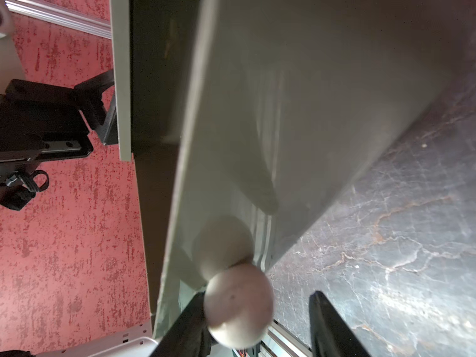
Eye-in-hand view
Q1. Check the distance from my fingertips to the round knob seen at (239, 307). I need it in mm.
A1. 19

